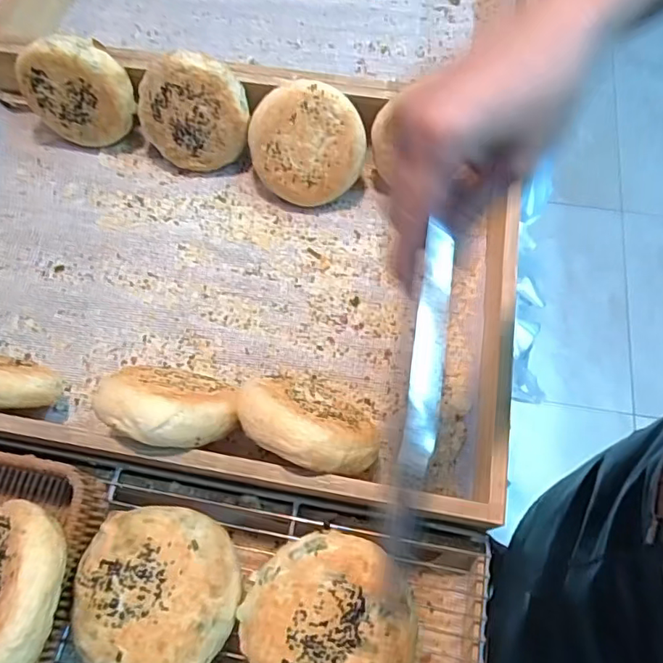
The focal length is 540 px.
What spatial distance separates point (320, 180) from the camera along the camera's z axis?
564mm

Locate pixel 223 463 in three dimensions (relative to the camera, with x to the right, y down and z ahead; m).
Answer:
(-0.081, 0.099, 0.408)

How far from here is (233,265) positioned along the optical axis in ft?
1.87

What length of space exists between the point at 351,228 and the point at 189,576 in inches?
14.54

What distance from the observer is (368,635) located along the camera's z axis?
1.169 ft

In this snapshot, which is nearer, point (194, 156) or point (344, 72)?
point (194, 156)

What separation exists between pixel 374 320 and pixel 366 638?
0.913 feet

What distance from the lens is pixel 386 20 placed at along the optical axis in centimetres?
71.7

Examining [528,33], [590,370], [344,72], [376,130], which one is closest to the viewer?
[528,33]

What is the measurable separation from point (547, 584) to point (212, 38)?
2.682 ft

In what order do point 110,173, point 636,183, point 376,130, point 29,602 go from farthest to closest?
point 636,183
point 110,173
point 376,130
point 29,602

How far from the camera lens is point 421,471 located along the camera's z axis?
47.7 cm

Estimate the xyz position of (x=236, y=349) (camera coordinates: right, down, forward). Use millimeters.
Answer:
(-92, 18, 529)

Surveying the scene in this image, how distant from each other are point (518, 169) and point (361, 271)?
0.31 metres

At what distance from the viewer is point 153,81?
0.56 metres

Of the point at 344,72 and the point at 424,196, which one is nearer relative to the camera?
the point at 424,196

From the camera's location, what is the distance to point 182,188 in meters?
0.61

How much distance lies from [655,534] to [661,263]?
1334mm

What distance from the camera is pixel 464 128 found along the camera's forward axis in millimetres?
237

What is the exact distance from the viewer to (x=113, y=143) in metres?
0.64

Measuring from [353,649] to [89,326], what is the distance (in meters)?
0.38

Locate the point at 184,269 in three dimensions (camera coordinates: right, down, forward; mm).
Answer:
(-153, -65, 569)

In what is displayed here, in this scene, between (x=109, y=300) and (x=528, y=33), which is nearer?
(x=528, y=33)
